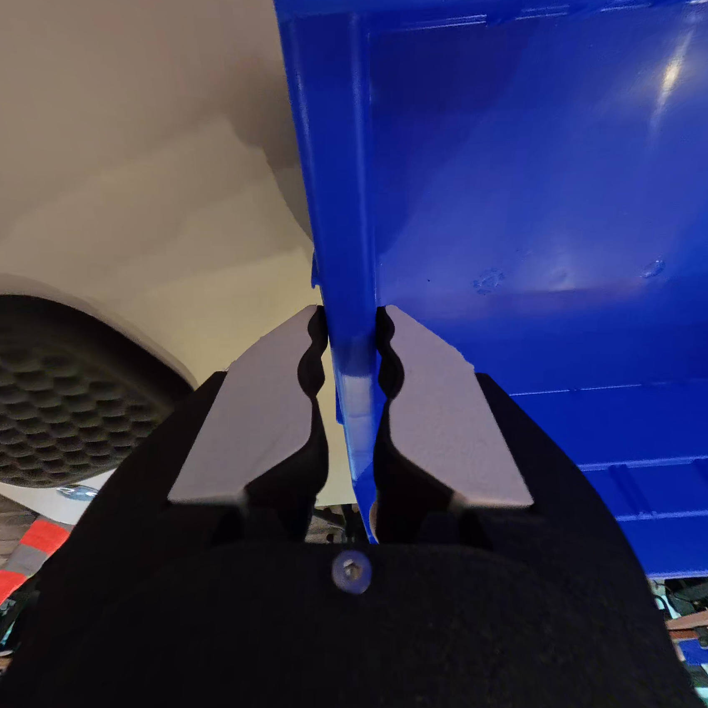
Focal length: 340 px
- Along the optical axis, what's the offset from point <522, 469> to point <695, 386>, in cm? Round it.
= 15
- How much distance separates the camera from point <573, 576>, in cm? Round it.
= 5
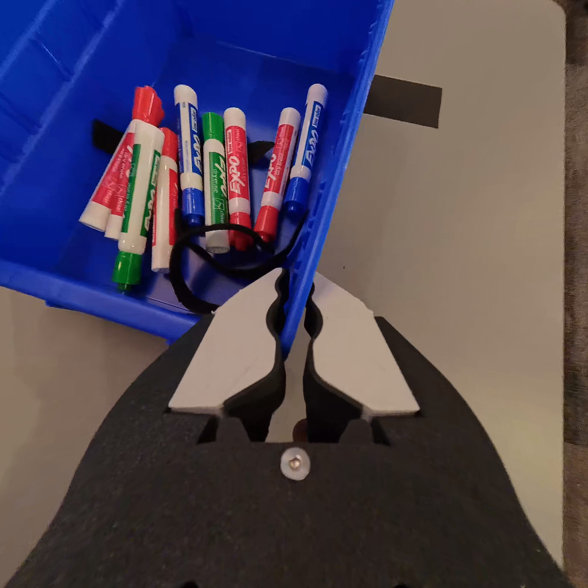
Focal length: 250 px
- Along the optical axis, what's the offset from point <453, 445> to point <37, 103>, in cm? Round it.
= 11
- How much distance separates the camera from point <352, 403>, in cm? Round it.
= 6
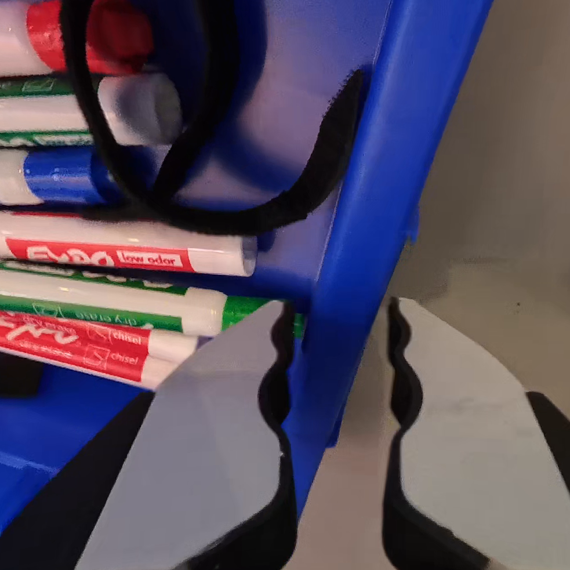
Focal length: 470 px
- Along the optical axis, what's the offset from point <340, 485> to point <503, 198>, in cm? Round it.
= -9
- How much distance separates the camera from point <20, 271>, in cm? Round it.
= 17
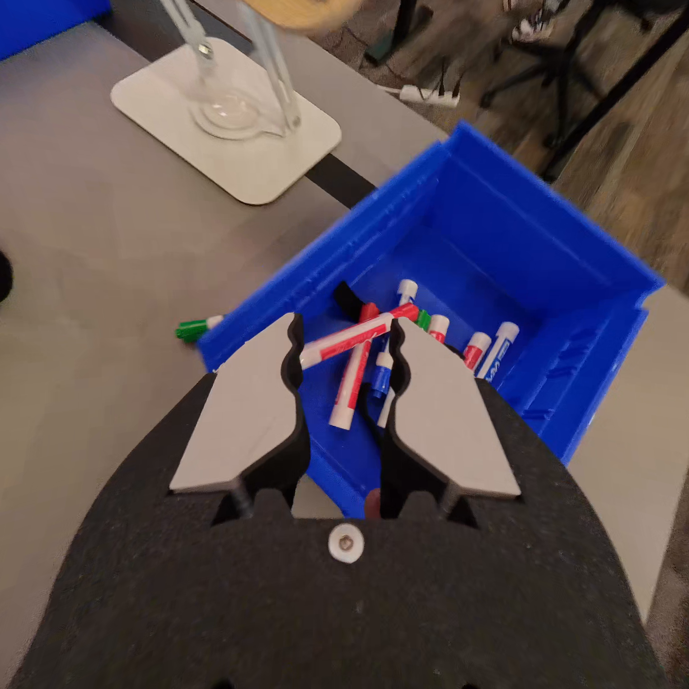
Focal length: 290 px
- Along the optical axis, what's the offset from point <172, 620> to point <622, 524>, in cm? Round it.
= 24
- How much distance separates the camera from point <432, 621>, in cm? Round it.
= 4
